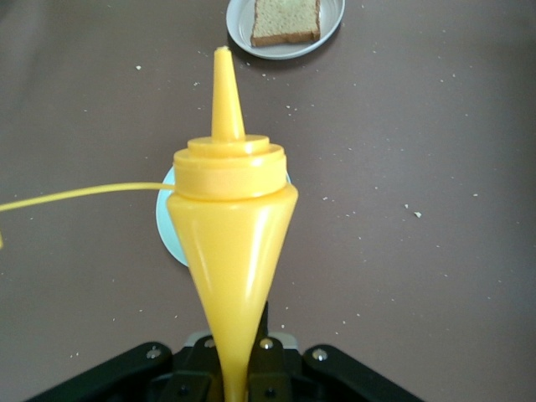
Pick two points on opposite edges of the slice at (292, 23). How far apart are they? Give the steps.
Physical size ≈ 11.1 cm
Opposite edges: (254, 23), (319, 23)
Apparent size = 319 - 254 = 65 px
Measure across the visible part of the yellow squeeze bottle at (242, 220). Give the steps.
Physical size ≈ 4.0 cm
Opposite edges: (180, 240), (294, 205)
Apparent size = √((294 - 180)² + (240 - 205)²) = 119 px
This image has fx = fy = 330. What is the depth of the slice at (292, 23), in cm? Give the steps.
Depth = focal length × physical size / apparent size = 330 × 11.1 / 65 = 56.4 cm
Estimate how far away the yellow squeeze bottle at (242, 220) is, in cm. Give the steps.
Depth = focal length × physical size / apparent size = 330 × 4.0 / 119 = 11.1 cm
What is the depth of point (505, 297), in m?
0.379
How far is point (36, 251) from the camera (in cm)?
51.5
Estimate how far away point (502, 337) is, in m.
0.369
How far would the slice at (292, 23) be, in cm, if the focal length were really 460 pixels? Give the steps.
Depth = focal length × physical size / apparent size = 460 × 11.1 / 65 = 78.6 cm
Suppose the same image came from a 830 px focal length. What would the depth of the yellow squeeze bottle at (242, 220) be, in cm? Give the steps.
Depth = focal length × physical size / apparent size = 830 × 4.0 / 119 = 27.9 cm
